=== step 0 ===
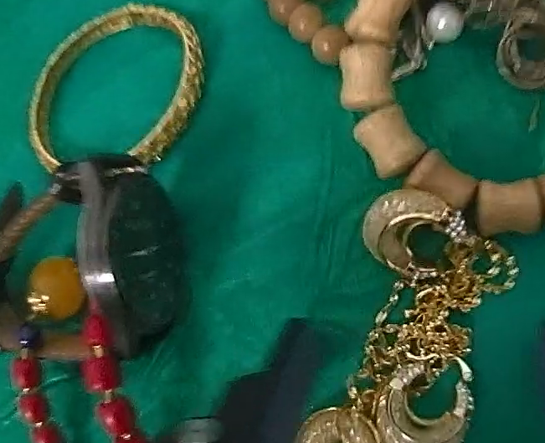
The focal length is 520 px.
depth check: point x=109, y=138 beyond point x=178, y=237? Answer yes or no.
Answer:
yes
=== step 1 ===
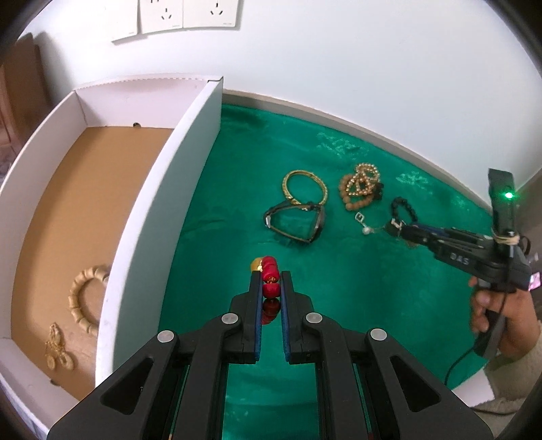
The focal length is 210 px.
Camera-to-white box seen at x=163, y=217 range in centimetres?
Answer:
16.7
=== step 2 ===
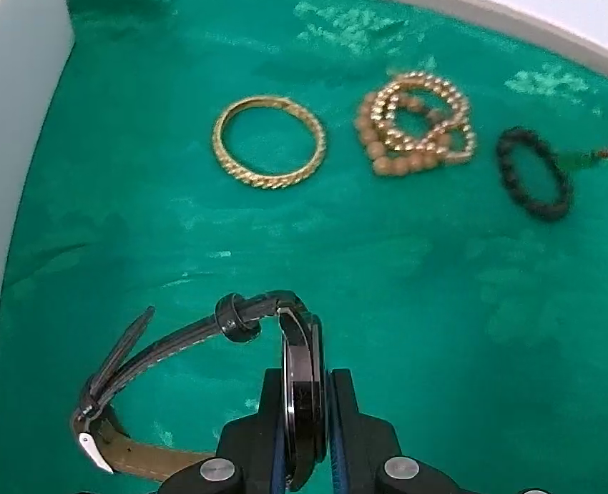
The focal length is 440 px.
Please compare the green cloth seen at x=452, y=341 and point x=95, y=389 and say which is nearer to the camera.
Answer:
point x=95, y=389
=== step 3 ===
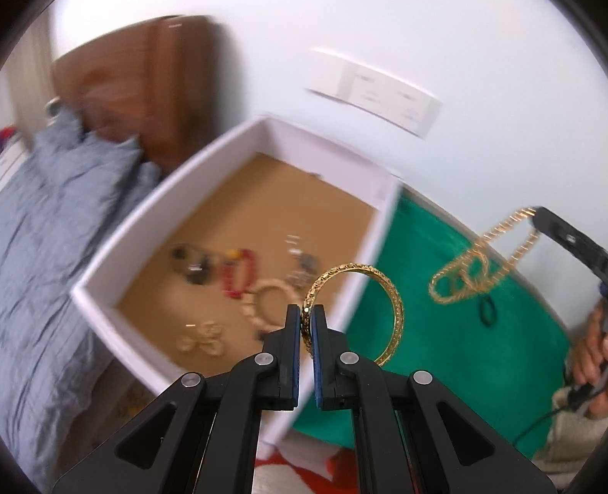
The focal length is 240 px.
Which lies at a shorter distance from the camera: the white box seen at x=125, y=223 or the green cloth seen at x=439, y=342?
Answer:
white box
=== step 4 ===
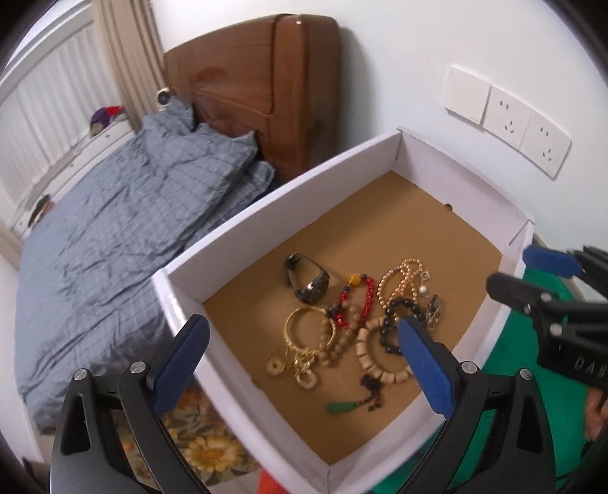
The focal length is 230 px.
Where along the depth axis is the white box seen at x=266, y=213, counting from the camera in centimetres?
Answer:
29.3
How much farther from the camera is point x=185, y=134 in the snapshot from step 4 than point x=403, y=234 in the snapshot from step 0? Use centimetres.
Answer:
99.2
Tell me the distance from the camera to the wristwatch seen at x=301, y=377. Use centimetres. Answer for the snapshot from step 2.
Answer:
9.6
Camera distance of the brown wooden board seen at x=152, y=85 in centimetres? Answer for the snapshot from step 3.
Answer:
39.7
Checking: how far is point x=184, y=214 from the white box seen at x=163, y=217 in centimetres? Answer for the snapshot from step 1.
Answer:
6.7
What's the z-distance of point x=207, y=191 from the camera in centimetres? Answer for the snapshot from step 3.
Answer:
41.1
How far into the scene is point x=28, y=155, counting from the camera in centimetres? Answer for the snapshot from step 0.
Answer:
16.5
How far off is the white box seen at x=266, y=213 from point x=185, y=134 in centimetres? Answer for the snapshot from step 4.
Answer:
121.0
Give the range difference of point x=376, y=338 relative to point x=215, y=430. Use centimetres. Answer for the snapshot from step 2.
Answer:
3.2
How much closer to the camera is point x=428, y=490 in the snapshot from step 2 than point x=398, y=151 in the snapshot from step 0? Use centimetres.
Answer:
5.4
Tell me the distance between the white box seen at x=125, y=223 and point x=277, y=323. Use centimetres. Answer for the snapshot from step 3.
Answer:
26.4
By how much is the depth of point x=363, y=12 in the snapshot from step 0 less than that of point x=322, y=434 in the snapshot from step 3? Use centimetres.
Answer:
13.5
